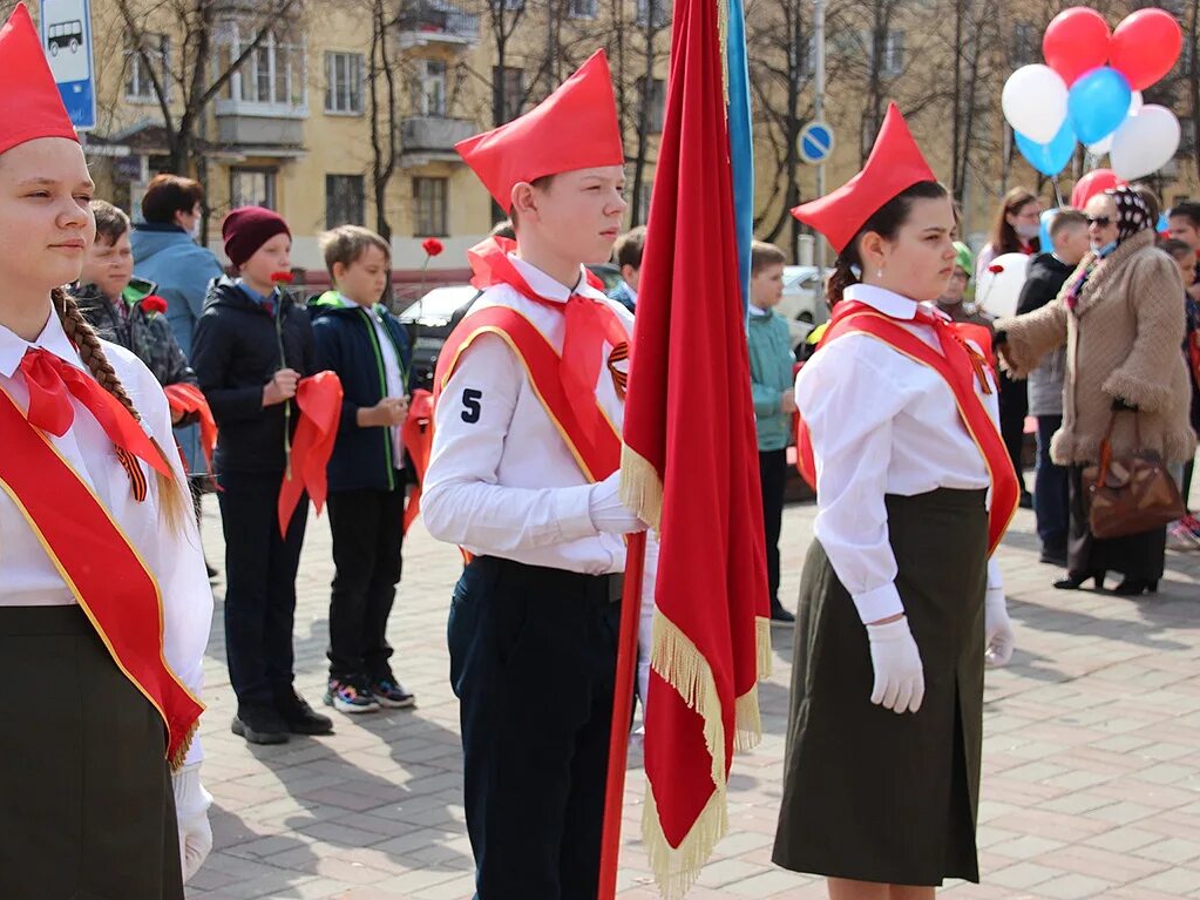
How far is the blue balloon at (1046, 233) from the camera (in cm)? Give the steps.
Edges: (1050, 209), (1044, 253)
True span ≈ 31.6 cm
Span in the image = √((1050 - 1044)² + (253 - 209)²) = 44 px
Focal length ≈ 1700 px
Distance = focal length · true span / span in the image = 1700 · 31.6 / 44 = 1220.9 cm
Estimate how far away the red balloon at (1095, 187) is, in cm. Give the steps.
Edges: (1069, 205), (1117, 175)
True span ≈ 33.8 cm
Span in the image = √((1117 - 1069)² + (205 - 175)²) = 57 px
Distance = focal length · true span / span in the image = 1700 · 33.8 / 57 = 1008.1 cm
